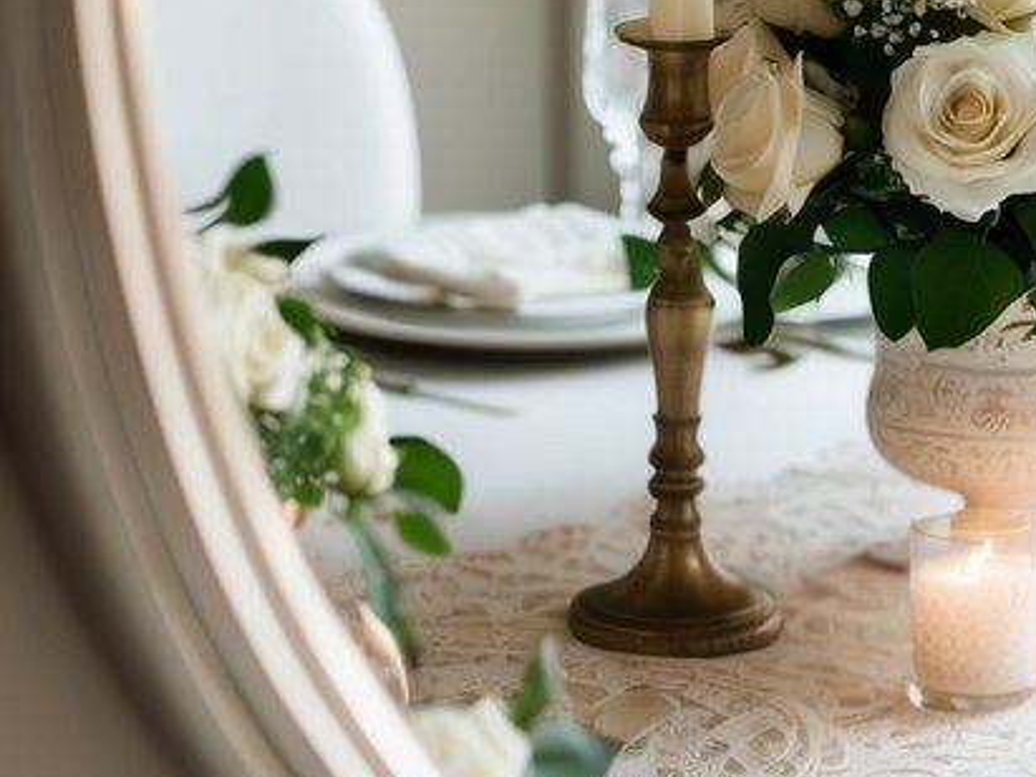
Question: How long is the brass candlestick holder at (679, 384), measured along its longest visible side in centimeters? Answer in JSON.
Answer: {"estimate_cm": 21}

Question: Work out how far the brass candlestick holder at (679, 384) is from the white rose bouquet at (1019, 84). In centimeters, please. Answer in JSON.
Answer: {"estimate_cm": 18}

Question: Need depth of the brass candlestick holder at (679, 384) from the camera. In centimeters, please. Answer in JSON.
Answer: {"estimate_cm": 156}

